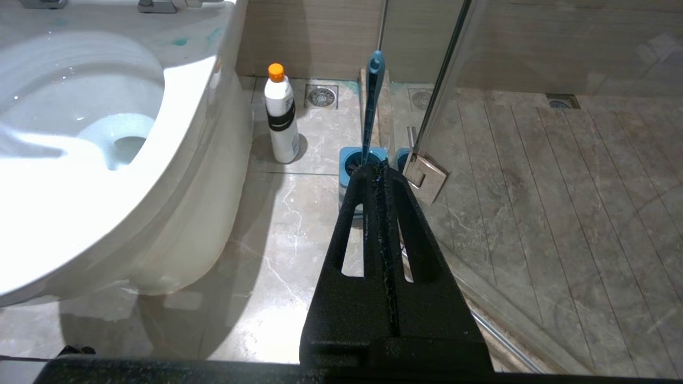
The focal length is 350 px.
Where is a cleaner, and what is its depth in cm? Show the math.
Location: (282, 120)
Endpoints: (267, 115), (295, 111)
Span in pixels = √((295 - 267)² + (115 - 111)²) = 28 px
Physical span ≈ 5.8 cm
Depth = focal length · physical span / span in pixels = 350 · 5.8 / 28 = 72.5 cm
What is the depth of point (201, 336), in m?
0.627
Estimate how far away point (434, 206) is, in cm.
53.8
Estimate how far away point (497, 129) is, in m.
0.377
